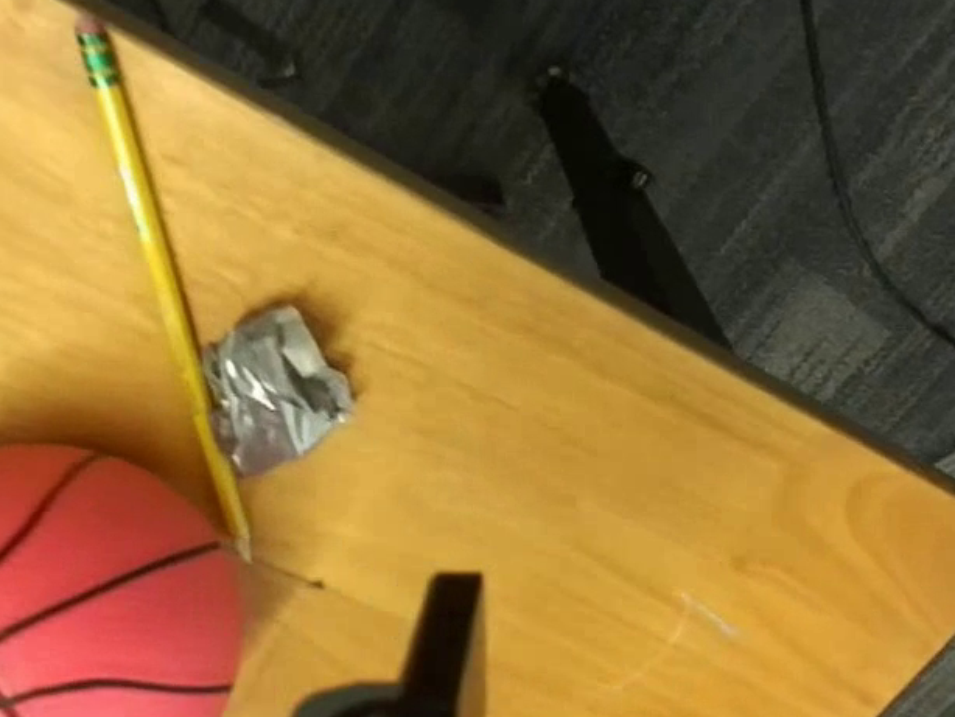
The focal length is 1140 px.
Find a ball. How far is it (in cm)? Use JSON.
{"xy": [19, 654], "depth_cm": 30.8}
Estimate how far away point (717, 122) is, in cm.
137.9
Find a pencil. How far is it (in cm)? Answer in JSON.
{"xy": [159, 263], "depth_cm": 33.7}
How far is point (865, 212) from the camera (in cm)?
145.2
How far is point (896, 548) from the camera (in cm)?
42.2
